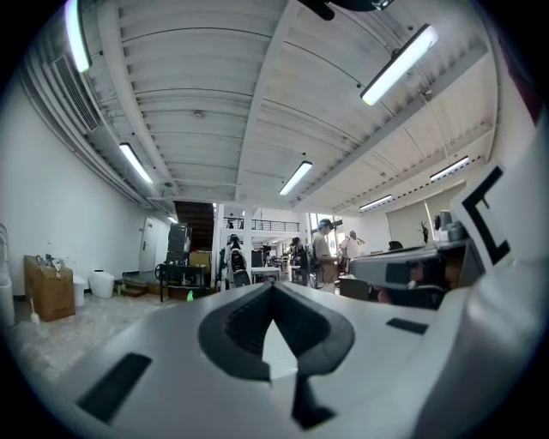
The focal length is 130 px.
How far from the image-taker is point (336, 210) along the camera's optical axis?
4616mm

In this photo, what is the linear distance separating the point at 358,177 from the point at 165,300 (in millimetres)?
5262

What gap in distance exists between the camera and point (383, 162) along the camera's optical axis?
2.149m

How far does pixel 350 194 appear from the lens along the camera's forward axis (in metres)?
3.624

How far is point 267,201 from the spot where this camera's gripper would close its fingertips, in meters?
3.832

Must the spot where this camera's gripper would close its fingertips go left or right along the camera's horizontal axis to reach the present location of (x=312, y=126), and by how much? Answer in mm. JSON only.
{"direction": "right", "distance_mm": 545}

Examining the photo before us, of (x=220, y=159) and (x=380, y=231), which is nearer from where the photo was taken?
(x=220, y=159)

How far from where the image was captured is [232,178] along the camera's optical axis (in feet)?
9.188

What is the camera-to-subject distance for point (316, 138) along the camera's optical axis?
1789 mm

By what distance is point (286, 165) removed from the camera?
2.462 m

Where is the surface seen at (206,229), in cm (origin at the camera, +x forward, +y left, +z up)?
(380.2, 213.3, -30.6)

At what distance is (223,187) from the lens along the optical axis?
3.155 metres

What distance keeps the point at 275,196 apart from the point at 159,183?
3152 millimetres

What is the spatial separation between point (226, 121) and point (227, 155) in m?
0.697

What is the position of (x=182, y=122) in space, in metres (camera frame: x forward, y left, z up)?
(1.316, 1.273, 1.359)

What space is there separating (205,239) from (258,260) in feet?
5.884

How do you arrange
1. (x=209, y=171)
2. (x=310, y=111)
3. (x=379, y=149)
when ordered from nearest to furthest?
(x=310, y=111) < (x=379, y=149) < (x=209, y=171)

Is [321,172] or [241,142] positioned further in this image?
[321,172]

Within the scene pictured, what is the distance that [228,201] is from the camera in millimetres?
3487

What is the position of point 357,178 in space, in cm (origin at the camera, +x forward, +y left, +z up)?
(281.4, -206.7, 101.9)

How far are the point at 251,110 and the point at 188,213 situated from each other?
3.500 m

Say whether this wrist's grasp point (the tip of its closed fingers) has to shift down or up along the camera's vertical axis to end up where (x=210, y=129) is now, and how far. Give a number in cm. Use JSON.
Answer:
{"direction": "up", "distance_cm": 135.9}

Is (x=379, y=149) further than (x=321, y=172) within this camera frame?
No

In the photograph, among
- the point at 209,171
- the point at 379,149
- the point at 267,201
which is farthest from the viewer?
the point at 267,201

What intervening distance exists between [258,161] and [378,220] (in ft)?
16.640

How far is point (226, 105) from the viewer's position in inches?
48.66

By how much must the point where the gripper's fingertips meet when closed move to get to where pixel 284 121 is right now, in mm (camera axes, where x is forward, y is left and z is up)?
(1406, -133, 1401)
